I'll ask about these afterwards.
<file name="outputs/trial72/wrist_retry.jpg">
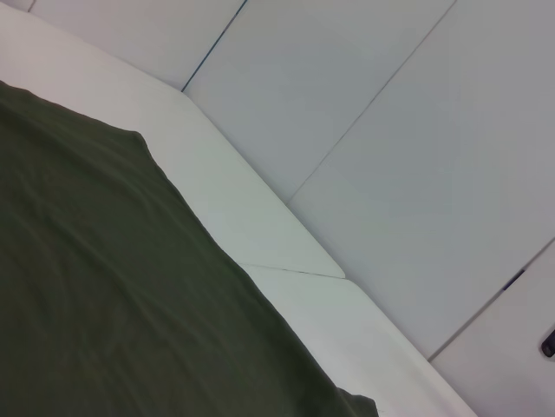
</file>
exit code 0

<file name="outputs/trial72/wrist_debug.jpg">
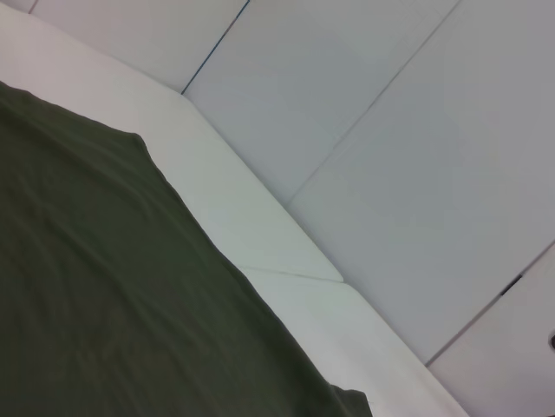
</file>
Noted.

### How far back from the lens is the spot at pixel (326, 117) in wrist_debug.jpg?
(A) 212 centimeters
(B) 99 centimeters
B

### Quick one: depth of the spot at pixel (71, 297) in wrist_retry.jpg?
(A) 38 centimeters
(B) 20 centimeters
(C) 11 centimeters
A

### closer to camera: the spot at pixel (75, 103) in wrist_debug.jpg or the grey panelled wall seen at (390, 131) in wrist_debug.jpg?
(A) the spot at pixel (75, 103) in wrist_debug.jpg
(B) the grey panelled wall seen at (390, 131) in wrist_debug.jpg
A

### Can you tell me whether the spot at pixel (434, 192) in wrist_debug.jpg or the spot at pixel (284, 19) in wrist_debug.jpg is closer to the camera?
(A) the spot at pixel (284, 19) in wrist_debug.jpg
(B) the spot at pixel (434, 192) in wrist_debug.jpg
B

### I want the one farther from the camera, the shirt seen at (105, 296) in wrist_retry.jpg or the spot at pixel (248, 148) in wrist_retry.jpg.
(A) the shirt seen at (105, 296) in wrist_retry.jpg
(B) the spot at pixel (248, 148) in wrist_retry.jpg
B

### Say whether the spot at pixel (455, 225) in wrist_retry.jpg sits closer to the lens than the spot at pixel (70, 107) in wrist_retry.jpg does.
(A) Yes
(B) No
B

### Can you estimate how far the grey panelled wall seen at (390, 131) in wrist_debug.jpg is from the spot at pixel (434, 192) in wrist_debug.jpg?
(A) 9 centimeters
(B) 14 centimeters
B

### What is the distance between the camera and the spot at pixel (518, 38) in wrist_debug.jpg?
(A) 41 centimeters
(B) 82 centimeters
B

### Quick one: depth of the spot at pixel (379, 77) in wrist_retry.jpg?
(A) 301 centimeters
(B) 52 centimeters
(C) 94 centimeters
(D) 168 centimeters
C

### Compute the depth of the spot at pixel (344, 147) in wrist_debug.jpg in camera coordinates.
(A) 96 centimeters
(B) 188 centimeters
A

